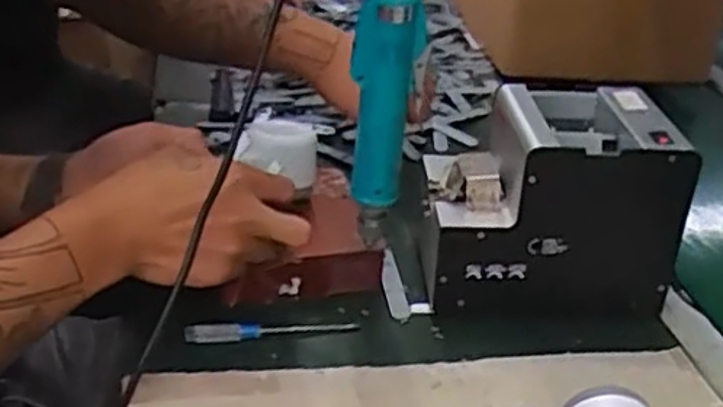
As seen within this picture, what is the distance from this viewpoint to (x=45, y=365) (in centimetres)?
75.7

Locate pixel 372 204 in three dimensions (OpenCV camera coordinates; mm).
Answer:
(8, 1, 640)

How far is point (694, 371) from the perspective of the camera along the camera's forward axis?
63.2cm

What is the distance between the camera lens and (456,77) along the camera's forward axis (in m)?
1.10

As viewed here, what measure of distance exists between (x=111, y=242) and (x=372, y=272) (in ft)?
0.72

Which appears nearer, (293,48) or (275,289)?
(275,289)

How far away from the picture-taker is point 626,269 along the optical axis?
663mm

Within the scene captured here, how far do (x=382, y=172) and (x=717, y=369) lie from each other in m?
0.28

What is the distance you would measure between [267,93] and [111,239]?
1.709 feet

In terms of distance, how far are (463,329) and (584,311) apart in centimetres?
9.6

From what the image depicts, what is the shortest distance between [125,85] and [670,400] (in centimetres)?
91.7

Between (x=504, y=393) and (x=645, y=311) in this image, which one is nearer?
(x=504, y=393)

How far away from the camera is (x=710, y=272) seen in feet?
5.49

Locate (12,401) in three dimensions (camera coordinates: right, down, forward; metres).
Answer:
(-0.281, 0.159, 0.700)

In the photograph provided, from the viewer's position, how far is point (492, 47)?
118.4 cm

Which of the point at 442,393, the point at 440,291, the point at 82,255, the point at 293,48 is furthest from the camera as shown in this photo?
the point at 293,48

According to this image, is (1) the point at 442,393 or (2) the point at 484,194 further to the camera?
(2) the point at 484,194

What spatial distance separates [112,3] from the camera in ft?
2.72

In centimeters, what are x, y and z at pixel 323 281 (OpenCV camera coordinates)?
(-3.0, 6.0, 67.6)

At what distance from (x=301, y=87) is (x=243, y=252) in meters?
0.50

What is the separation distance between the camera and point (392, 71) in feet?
1.92

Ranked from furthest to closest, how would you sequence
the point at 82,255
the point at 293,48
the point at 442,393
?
the point at 293,48, the point at 442,393, the point at 82,255

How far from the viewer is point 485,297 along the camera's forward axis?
2.183ft
